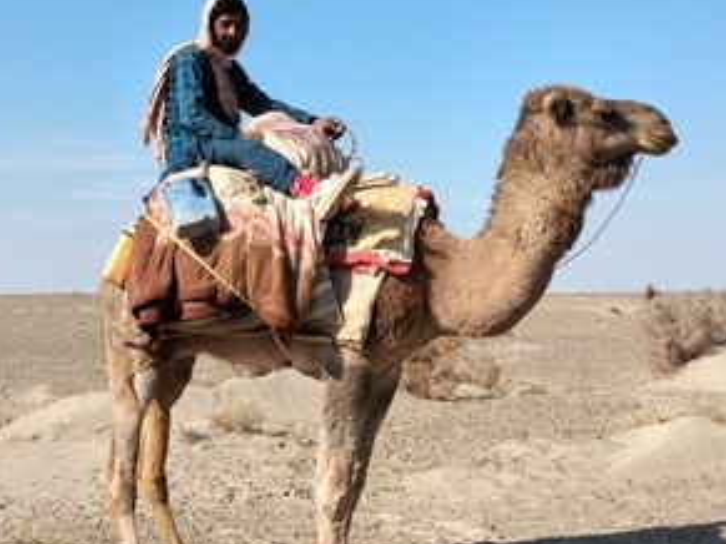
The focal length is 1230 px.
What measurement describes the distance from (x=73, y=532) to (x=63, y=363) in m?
23.9

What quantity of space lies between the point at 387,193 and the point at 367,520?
3.77 meters

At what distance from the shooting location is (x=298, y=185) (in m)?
6.63

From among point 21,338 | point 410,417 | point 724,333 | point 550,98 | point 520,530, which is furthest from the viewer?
point 21,338

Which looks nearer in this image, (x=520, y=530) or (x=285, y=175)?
(x=285, y=175)

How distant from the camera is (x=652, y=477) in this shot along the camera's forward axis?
11.6 meters

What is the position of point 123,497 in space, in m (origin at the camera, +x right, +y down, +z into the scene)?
(-1.39, 1.32, 7.03)

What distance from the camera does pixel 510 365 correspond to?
2856 cm

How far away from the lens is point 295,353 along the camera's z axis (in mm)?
6749

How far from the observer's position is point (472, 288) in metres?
6.55

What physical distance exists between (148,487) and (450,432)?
628 centimetres

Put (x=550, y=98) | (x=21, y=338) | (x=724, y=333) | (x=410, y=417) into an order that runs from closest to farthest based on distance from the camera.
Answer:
(x=550, y=98), (x=410, y=417), (x=724, y=333), (x=21, y=338)

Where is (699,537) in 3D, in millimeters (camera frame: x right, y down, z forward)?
(2506, 1994, 9525)

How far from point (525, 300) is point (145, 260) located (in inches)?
80.9

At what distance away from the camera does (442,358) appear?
1768cm

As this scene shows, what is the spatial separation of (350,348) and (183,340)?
3.59 ft

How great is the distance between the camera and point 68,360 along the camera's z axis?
33.2 meters

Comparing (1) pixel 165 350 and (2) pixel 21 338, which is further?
(2) pixel 21 338

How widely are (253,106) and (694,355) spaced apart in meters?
17.2

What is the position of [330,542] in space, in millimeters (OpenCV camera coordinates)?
(-176, 1468, 6666)

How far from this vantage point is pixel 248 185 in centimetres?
674

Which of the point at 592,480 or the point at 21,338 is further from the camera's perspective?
the point at 21,338

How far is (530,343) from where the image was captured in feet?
121
